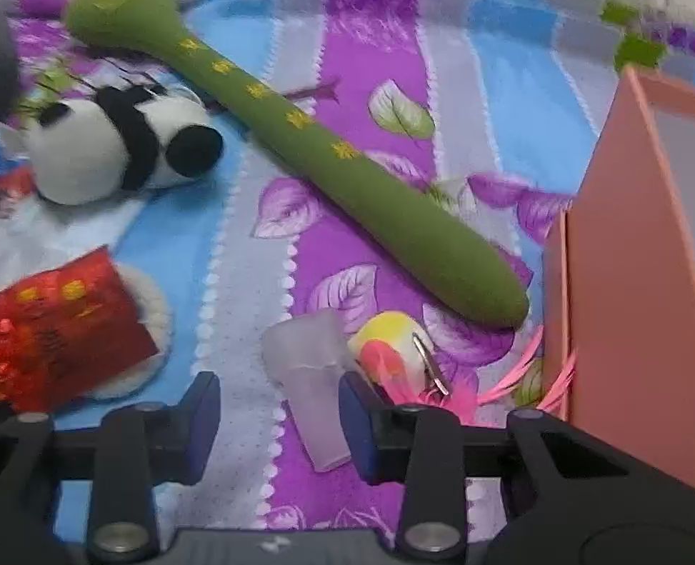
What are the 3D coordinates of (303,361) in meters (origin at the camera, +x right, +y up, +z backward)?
(-0.018, -0.032, -0.217)

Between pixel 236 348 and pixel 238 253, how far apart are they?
5.2cm

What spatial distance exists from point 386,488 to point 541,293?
0.13 meters

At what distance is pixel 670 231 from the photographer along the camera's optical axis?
133mm

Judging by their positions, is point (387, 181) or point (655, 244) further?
point (387, 181)

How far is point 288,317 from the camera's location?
236 mm

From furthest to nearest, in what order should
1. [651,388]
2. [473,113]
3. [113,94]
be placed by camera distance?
[473,113]
[113,94]
[651,388]

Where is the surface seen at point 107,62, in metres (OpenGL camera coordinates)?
(-0.179, 0.168, -0.349)

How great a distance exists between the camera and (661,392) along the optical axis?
4.72 inches

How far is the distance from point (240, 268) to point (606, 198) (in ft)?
0.55

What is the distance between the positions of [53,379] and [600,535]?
19.9cm

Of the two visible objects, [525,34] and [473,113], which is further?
[525,34]

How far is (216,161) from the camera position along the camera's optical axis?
26.5 cm

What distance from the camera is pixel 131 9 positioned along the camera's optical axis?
0.35 m

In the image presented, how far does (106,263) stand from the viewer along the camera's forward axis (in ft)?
0.65

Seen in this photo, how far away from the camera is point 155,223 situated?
26.6 cm

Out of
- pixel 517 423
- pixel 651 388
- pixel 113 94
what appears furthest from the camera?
pixel 113 94

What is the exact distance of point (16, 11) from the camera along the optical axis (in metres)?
0.41

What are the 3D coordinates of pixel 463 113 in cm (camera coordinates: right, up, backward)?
(7.9, 11.1, -33.6)

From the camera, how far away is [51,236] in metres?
0.25

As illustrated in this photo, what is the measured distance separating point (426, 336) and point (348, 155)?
10.8cm

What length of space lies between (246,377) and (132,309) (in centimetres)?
5.5

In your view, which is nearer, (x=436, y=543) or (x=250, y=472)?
(x=436, y=543)
